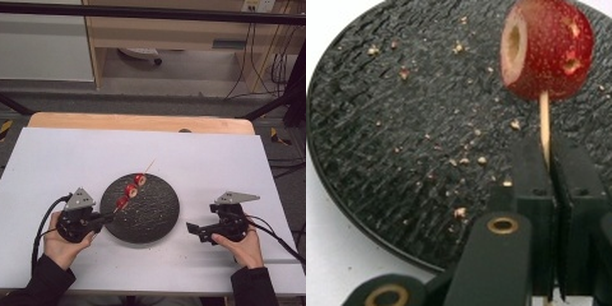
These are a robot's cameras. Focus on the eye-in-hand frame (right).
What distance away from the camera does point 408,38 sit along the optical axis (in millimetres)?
228

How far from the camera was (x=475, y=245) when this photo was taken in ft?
0.21

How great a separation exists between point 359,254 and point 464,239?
4.9cm

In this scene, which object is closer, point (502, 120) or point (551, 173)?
point (551, 173)

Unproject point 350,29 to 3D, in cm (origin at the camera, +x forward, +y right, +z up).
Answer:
(21.9, -6.2, 7.2)

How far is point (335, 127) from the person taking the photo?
0.18 metres

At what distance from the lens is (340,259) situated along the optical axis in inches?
6.65

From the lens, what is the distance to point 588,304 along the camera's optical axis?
0.523 feet

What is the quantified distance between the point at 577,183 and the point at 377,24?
186 mm

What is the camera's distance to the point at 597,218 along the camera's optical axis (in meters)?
0.07

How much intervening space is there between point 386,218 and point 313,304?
4.5 centimetres

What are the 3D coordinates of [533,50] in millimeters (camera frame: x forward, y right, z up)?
(85, 18, 24)

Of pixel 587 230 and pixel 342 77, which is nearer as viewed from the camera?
pixel 587 230

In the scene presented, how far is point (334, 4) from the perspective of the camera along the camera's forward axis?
0.27m

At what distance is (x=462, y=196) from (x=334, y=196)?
55 millimetres

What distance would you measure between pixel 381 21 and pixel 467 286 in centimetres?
20.5

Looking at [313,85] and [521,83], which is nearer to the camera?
[521,83]

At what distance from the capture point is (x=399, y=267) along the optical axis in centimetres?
16.7

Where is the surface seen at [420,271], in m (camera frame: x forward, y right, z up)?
(0.166, -0.016, -0.052)

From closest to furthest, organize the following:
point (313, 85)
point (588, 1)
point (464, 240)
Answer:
point (464, 240) < point (313, 85) < point (588, 1)

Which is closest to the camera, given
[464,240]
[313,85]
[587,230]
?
[587,230]

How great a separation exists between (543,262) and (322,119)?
14.1 centimetres

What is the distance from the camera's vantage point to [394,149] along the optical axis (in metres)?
0.19
